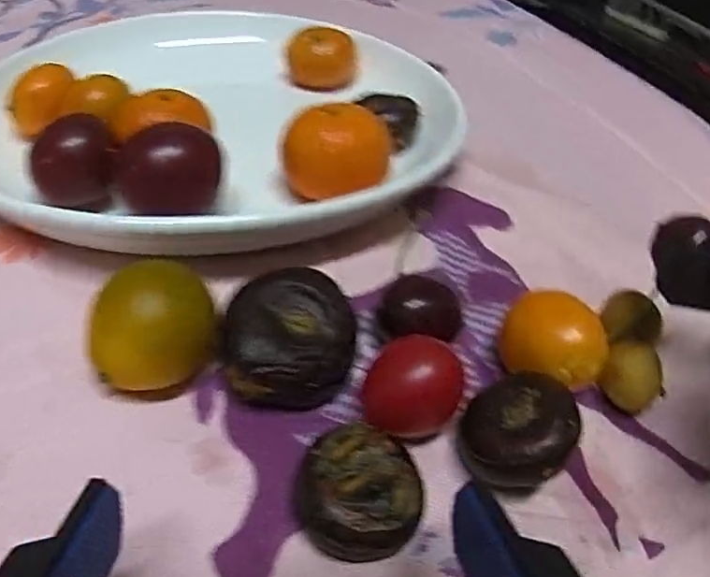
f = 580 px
Between the point at 690,68 and the point at 158,499, which is further from where the shot was taken?
the point at 690,68
Between the point at 529,394 and the wrinkled dark fruit @ 361,492, which is further from where the shot was taken?
the point at 529,394
Between the point at 259,365 and the point at 332,15, which is further from where the shot was taken?
the point at 332,15
Report the depth value at the point at 430,403. Use mm.
approximately 158 millimetres
What distance separates the point at 152,330 from the camera (mm)?
approximately 153 millimetres
